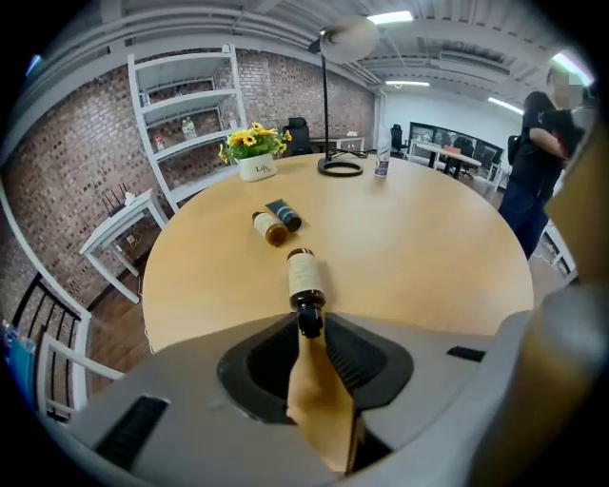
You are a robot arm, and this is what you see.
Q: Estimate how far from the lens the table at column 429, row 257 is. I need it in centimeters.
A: 15.5 cm
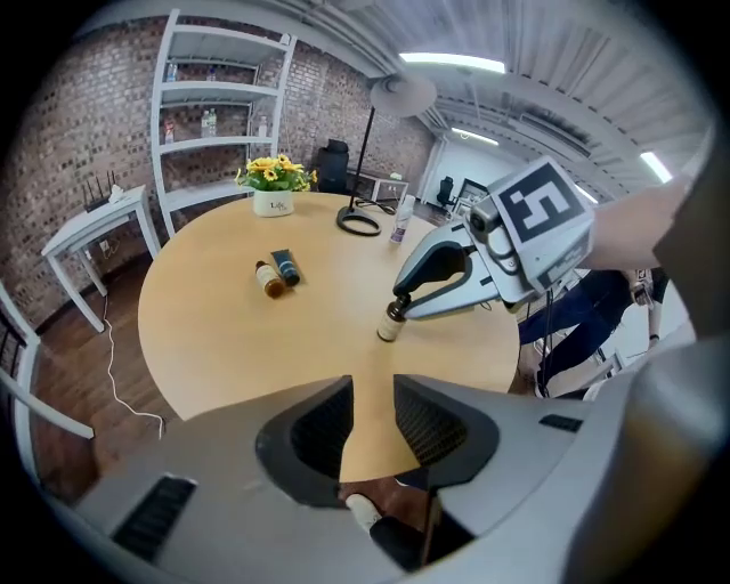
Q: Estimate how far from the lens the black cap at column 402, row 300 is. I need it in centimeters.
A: 20.5 cm
